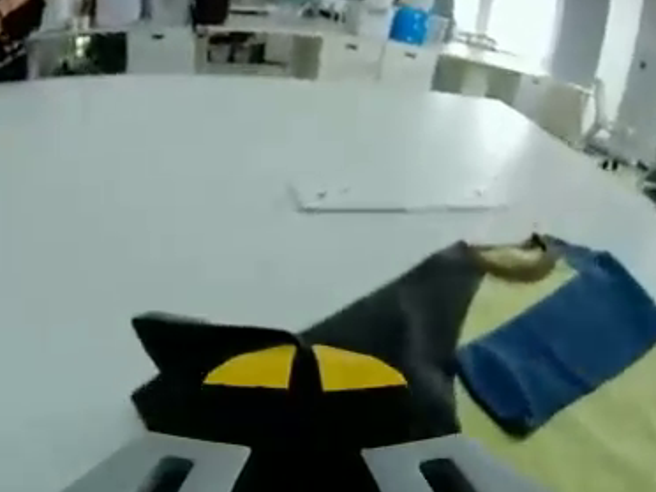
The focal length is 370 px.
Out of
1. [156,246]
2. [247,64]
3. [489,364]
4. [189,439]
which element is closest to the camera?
[189,439]

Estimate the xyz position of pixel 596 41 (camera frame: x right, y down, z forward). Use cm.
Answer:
(282.6, -192.2, 265.3)

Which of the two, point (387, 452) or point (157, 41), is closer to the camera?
point (387, 452)

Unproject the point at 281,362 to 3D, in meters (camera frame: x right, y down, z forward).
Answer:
(-0.014, 0.036, 0.112)

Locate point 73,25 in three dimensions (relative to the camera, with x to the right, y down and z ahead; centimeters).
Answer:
(-159.1, -132.2, 162.3)

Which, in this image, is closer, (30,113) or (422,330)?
(422,330)

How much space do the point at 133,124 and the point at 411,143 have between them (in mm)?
464

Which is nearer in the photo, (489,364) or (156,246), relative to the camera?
(489,364)

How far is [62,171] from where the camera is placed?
1.247 feet

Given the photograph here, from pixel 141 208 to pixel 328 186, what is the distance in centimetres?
21.8

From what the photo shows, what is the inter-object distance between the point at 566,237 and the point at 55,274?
1.900ft

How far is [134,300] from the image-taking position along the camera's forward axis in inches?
10.27

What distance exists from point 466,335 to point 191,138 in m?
0.446

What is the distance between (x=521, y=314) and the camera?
0.299m

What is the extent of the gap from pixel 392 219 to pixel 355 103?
42.9 cm

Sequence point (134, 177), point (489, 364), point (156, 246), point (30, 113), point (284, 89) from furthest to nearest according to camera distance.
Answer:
point (284, 89), point (30, 113), point (134, 177), point (156, 246), point (489, 364)

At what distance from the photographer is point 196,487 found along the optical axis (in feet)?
0.184

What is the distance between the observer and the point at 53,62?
1737 mm

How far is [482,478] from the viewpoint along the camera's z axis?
5.9cm

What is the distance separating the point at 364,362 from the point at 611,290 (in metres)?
0.382

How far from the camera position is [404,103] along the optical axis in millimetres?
814

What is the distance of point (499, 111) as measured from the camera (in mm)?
910

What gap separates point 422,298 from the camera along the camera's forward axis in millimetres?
303
